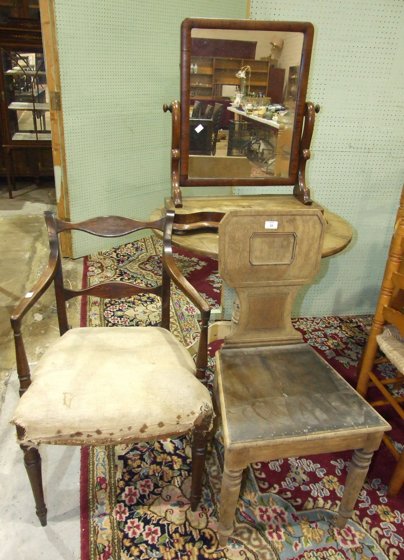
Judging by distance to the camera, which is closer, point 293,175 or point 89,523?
point 89,523

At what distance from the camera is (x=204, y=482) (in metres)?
1.68

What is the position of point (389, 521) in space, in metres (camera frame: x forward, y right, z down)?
(1.56, 0.67, 0.87)

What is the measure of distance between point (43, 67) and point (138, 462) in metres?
3.86

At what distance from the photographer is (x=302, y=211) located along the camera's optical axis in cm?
147

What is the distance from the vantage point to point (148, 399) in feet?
4.25

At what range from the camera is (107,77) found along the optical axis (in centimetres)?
323

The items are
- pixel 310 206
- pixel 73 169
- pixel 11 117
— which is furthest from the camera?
pixel 11 117

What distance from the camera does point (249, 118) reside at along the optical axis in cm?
205

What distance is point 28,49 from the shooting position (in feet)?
13.6

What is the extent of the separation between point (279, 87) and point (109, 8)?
1810mm

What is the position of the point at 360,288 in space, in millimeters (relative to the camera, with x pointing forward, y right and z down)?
(2789, 1015, 56)

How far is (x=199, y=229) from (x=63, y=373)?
2.48ft

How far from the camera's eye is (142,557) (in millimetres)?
1407

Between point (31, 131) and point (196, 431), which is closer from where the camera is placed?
point (196, 431)

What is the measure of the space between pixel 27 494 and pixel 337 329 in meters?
1.90

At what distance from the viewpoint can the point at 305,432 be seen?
1263 millimetres

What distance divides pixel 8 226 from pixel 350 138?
3121mm

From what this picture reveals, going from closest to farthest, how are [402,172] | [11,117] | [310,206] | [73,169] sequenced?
[310,206], [402,172], [73,169], [11,117]

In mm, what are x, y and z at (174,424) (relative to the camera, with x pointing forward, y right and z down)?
(1287, -81, 426)

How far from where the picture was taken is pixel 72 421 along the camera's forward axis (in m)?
1.23

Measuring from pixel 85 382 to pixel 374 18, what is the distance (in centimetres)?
210

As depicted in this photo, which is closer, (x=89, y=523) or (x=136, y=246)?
(x=89, y=523)
